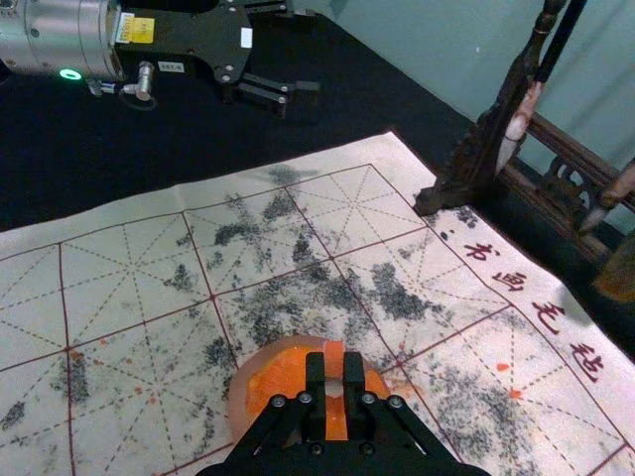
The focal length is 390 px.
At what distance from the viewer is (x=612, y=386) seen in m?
0.252

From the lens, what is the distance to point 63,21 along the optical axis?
262mm

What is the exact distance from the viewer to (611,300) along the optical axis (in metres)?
0.297

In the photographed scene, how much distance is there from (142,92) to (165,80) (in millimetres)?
271

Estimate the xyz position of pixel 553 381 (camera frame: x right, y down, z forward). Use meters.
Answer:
(0.152, 0.091, 0.247)

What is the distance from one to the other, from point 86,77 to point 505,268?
0.357 m

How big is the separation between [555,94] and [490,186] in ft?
0.398

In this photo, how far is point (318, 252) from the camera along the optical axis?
1.059 feet

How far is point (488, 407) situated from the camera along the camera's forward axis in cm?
23.9

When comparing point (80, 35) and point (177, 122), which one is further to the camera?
point (177, 122)

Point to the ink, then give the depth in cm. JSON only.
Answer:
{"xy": [282, 383], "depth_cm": 23.3}

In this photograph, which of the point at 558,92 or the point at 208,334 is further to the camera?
the point at 558,92

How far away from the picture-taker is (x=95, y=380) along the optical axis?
24.4 cm

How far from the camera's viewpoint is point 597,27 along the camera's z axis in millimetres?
332

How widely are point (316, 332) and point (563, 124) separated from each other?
0.320 metres

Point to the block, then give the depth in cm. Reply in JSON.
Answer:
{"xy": [333, 358], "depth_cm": 15.4}

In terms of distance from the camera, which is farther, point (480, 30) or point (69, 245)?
point (480, 30)

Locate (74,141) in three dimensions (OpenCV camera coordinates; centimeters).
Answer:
(-25.6, -10.4, 41.4)

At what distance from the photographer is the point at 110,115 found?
1.477 ft
